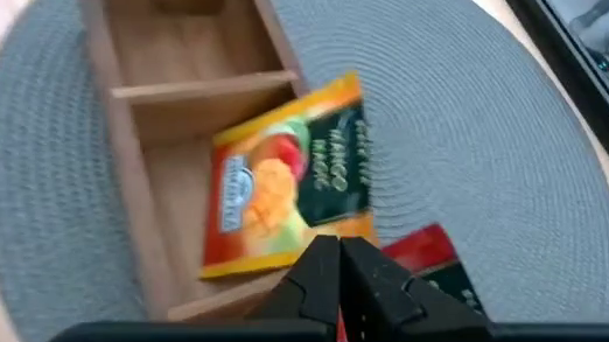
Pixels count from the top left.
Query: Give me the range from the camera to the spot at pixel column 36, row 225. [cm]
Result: Maybe 14.8 cm.
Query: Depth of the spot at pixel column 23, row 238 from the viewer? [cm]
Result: It's about 14.5 cm away.
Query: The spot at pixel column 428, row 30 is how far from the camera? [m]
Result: Estimated at 0.287 m.
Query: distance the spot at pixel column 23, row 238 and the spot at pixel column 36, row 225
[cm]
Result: Just about 0.6 cm.
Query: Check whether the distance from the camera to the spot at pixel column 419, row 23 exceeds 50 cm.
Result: No
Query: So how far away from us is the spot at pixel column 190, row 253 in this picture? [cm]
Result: Depth: 15.6 cm.
